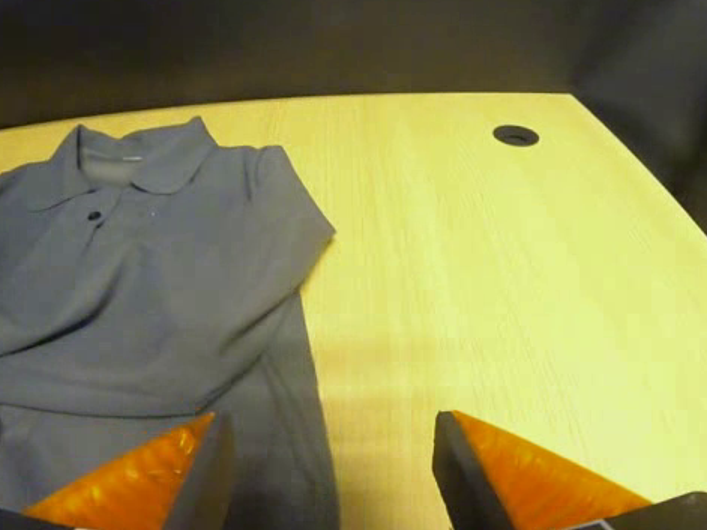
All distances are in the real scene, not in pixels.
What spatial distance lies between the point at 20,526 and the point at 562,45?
696mm

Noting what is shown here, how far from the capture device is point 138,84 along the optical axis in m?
0.55

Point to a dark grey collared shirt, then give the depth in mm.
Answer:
(105, 283), 315 mm

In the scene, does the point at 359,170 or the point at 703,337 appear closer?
the point at 703,337

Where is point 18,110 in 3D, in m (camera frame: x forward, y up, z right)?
(0.555, 0.250, -0.497)

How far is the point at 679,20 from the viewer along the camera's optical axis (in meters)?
0.46

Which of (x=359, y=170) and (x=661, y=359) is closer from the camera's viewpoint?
(x=661, y=359)

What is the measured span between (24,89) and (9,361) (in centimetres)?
49.7

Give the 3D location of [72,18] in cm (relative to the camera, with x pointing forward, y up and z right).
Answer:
(43.9, 33.3, -33.9)

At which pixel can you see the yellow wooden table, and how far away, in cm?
(557, 296), 32.7 cm

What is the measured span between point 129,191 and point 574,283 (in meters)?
0.41

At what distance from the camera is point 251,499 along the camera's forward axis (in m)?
0.21

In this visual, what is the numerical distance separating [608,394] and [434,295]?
0.14m

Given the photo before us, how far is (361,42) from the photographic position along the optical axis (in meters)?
0.53

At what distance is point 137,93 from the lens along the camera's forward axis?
0.56 m

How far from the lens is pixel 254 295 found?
297 millimetres

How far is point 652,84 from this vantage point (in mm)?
547

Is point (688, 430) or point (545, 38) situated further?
point (545, 38)

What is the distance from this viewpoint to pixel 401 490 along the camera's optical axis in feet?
0.74
